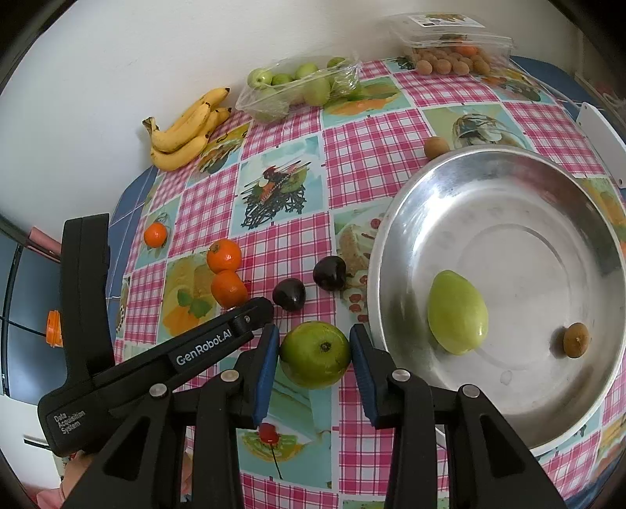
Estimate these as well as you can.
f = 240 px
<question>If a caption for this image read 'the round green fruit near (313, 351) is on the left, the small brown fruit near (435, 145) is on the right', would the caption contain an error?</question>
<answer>no</answer>
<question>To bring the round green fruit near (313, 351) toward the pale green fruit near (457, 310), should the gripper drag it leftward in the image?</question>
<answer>no</answer>
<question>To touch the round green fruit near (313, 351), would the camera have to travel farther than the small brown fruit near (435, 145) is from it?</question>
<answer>no</answer>
